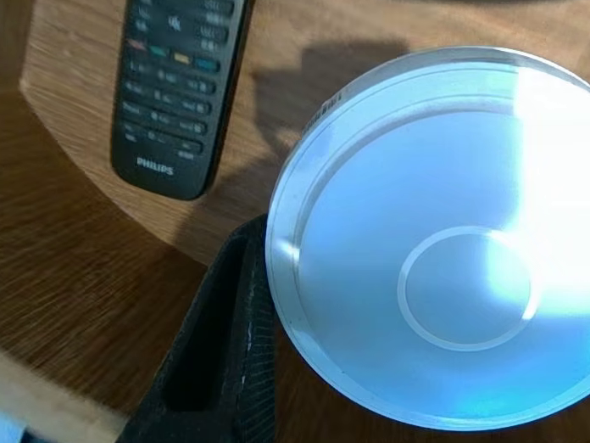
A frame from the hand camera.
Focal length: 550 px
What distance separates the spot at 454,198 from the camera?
About 8 centimeters
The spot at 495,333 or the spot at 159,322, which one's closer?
The spot at 495,333
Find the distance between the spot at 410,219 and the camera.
About 8 centimeters
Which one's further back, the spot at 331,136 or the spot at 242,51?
The spot at 242,51
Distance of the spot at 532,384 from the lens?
About 9 centimeters
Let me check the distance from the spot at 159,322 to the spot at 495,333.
About 17 centimeters
